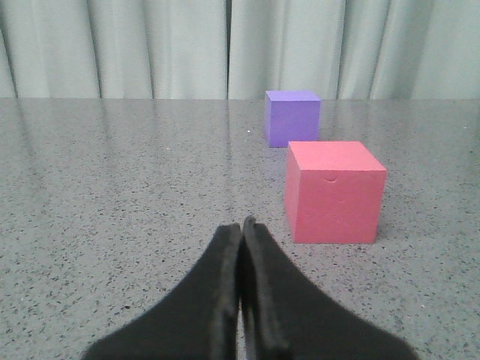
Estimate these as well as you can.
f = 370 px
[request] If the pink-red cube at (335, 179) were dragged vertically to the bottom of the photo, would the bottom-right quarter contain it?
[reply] yes
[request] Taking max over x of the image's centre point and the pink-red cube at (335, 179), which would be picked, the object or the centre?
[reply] the object
